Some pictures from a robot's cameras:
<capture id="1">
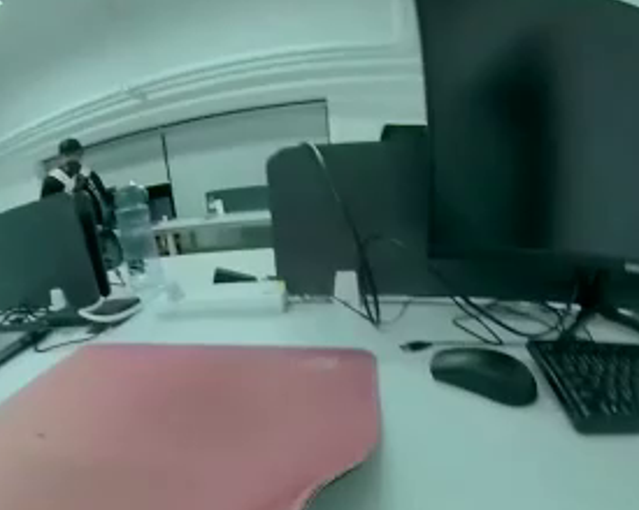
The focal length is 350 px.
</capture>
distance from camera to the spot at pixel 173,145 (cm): 374.9
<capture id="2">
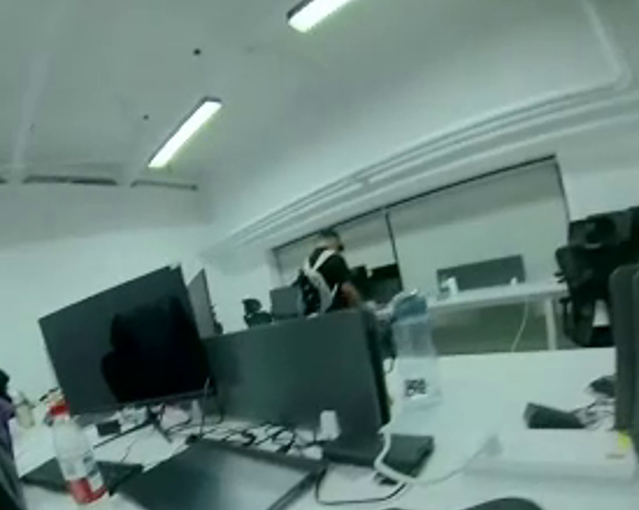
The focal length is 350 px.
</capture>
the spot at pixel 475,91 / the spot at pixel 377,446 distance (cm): 335.3
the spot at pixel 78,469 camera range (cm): 42.6
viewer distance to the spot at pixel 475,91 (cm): 309.6
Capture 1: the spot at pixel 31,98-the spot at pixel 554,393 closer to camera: spot at pixel 554,393
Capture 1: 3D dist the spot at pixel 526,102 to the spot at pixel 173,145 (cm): 392.8
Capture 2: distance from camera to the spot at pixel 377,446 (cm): 52.4
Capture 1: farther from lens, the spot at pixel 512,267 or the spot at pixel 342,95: spot at pixel 342,95
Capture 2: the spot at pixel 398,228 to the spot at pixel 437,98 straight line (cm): 135.5
